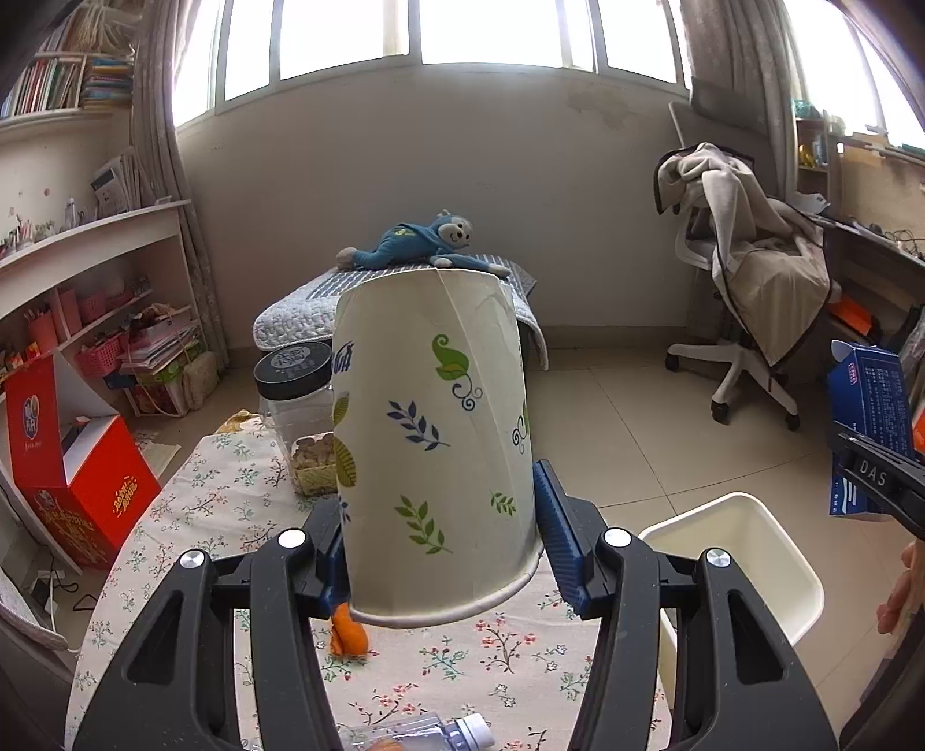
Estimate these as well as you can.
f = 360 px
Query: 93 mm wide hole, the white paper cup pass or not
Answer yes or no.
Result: yes
